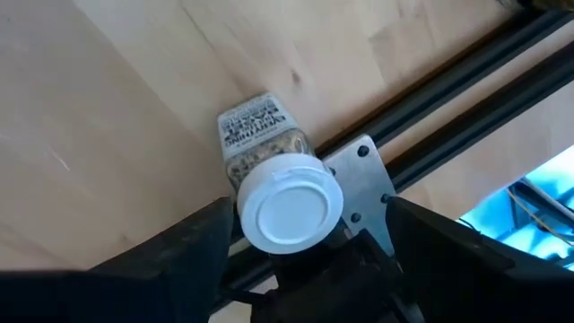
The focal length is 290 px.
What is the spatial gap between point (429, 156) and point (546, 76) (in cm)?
11.2

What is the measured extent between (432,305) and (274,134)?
0.090 meters

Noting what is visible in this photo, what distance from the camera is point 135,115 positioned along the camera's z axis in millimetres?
191

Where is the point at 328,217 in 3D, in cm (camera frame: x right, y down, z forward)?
(1.8, 2.3, 12.6)

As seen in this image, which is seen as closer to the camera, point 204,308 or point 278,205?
point 204,308

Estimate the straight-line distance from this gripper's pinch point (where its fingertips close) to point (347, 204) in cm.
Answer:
12.4

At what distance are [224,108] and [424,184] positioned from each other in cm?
18.3

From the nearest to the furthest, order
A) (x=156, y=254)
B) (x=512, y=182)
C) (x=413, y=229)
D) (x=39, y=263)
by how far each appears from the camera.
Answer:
(x=156, y=254) < (x=413, y=229) < (x=39, y=263) < (x=512, y=182)

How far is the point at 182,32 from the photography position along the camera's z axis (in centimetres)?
17.7

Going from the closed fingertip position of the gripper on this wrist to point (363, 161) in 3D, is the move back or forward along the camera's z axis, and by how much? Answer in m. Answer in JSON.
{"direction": "forward", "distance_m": 0.110}

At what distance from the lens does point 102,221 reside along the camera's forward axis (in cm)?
21.7

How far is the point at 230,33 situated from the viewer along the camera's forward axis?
18.3cm

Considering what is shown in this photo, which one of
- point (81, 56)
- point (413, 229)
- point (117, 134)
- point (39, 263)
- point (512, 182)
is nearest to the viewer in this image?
point (413, 229)

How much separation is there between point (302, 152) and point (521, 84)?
222mm

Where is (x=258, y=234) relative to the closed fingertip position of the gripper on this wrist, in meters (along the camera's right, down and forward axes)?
(-0.022, 0.011, 0.010)

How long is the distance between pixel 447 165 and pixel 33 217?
32.6 cm

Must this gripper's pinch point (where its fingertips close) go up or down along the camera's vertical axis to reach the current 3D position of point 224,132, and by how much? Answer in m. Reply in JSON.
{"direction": "up", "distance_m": 0.036}

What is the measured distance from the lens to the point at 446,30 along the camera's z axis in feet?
0.704

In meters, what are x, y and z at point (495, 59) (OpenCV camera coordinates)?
(0.156, -0.078, 0.216)

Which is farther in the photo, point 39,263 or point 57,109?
point 39,263

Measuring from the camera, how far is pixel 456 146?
0.240m

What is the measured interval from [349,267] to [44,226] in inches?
8.54

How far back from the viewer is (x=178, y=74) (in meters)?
0.186

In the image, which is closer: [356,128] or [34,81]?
[34,81]

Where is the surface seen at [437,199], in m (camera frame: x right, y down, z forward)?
(0.139, 0.034, 0.268)

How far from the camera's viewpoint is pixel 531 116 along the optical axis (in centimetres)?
25.3

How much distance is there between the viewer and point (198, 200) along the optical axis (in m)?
0.227
